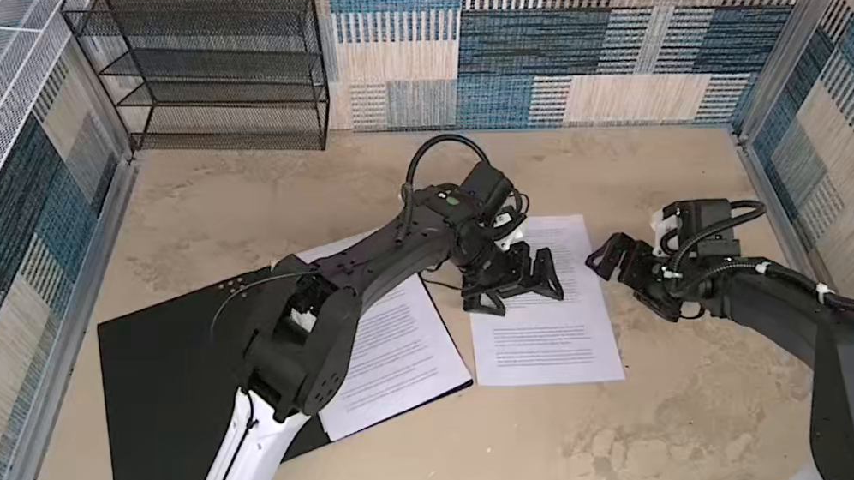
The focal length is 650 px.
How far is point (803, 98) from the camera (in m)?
1.099
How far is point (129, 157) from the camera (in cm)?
124.6
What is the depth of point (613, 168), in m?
1.188
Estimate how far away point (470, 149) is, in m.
0.945
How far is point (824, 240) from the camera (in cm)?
105.8
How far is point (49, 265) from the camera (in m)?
1.020
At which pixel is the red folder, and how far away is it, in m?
(164, 358), 0.731 m
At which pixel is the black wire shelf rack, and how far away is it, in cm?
(193, 52), 112.3 cm
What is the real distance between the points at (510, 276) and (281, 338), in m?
0.351
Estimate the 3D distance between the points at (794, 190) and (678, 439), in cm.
53.0
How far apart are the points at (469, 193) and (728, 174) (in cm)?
60.9
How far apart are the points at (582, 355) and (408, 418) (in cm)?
27.3
